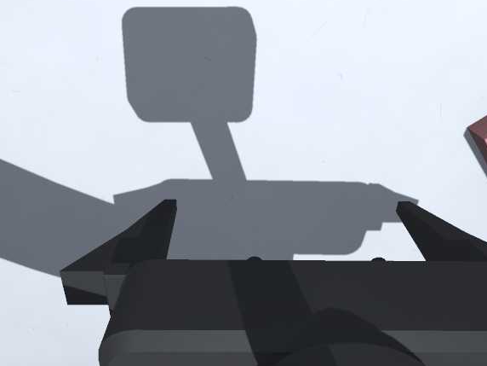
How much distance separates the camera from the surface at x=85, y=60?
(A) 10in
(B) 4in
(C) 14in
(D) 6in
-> (D) 6in
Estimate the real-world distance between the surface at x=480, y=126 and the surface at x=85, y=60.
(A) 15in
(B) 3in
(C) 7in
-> (C) 7in
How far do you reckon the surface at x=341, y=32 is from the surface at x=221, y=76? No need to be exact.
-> 2in
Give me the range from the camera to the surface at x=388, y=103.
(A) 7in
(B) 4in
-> (A) 7in
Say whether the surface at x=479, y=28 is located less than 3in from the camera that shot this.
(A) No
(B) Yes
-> (A) No
